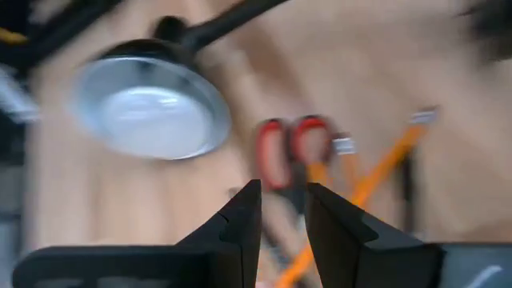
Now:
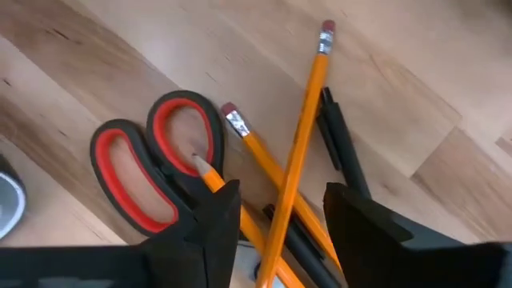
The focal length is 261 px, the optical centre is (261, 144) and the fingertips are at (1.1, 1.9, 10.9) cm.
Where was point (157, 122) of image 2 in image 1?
[299, 127]
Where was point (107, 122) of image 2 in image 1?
[271, 118]
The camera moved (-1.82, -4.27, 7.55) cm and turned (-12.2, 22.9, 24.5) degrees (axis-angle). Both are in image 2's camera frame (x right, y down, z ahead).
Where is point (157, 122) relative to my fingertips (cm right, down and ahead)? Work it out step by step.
In image 1: (299, 127)
Lens distortion: small
Corrected for the turn = (299, 127) rotated by (12.2, -22.9, -24.5) degrees = (171, 77)
Shift in y = 77 - 122 = -45 px
Pixels from centre = 77 - 144 = -67 px
Depth = (focal length * move down - pixels from centre * move ahead) / shift = (261 * (-4.27) - (-67) * 7.55) / (-45) = (-1114.47 - (-505.85)) / (-45) = -608.62 / (-45) = 13.5 cm
Right of the camera = (x - centre x) * depth / focal length = (157 - 261) * 13.5 / 261 = -5.4 cm
Down from the camera = (y - centre y) * depth / focal length = (122 - 144) * 13.5 / 261 = -1.1 cm
Offset = (right, down, depth) - fingertips = (-5.4, -1.1, 13.5) - (1.1, 1.9, 10.9) = (-6.5, -3.0, 2.6) cm
Is that point where the fingertips would close? no
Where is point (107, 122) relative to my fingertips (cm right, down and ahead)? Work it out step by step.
In image 1: (271, 118)
Lens distortion: small
Corrected for the turn = (271, 118) rotated by (12.2, -22.9, -24.5) degrees = (137, 78)
Shift in y = 78 - 122 = -44 px
Pixels from centre = 78 - 144 = -66 px
Depth = (focal length * move down - pixels from centre * move ahead) / shift = (261 * (-4.27) - (-66) * 7.55) / (-44) = (-1114.47 - (-498.3)) / (-44) = -616.17 / (-44) = 14.0 cm
Right of the camera = (x - centre x) * depth / focal length = (107 - 261) * 14.0 / 261 = -8.3 cm
Down from the camera = (y - centre y) * depth / focal length = (122 - 144) * 14.0 / 261 = -1.2 cm
Offset = (right, down, depth) - fingertips = (-8.3, -1.2, 14.0) - (1.1, 1.9, 10.9) = (-9.4, -3.1, 3.1) cm
Is that point where the fingertips would close? no
